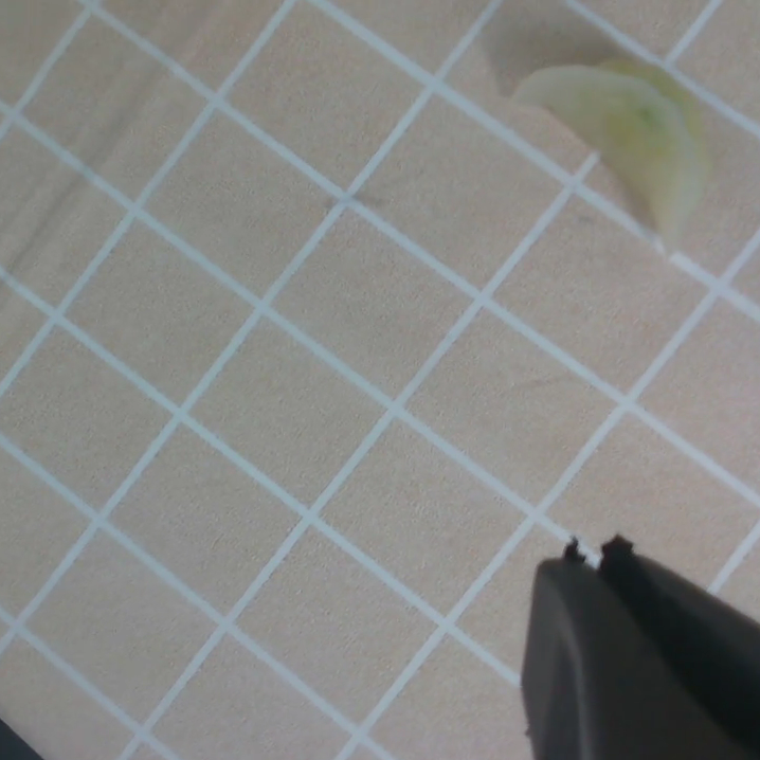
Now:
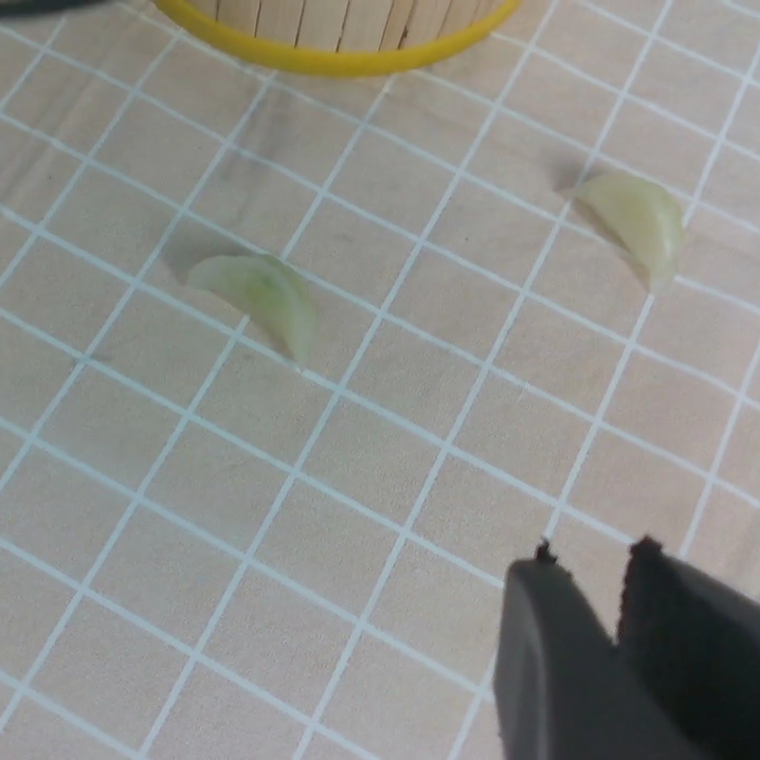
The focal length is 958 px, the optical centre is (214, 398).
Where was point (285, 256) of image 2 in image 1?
[673, 59]
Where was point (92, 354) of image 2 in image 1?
[357, 192]
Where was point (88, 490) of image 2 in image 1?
[331, 388]
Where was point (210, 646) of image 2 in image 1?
[466, 617]
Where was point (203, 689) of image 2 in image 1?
[451, 669]
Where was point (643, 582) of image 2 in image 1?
on the gripper
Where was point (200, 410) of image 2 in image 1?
[501, 293]
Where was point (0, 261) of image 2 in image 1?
[243, 37]
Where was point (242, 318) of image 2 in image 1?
[588, 156]
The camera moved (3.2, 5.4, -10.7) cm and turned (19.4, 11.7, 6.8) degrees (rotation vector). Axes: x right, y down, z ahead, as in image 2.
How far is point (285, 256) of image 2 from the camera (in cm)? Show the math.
In image 1: (673, 59)
Lens distortion: small
Without the rotation = (673, 59) rotated by (-19.4, -11.7, -6.8) degrees = (411, 373)
Parallax in x = 411 - 285 = 126 px
Pixels from centre = 411 - 214 = 197 px
Depth = (focal length × move right - pixels from centre × move ahead) / parallax = (958 × 3.2 - 197 × (-10.7)) / 126 = (3065.6 - (-2107.9)) / 126 = 5173.5 / 126 = 41.1 cm
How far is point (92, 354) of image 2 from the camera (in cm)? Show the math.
In image 1: (357, 192)
Lens distortion: small
Without the rotation = (357, 192) rotated by (-19.4, -11.7, -6.8) degrees = (153, 517)
Parallax in y = 517 - 354 = 163 px
Pixels from centre = 517 - 398 = 119 px
Depth = (focal length × move down - pixels from centre × move ahead) / parallax = (958 × 5.4 - 119 × (-10.7)) / 163 = (5173.2 - (-1273.3)) / 163 = 6446.5 / 163 = 39.5 cm
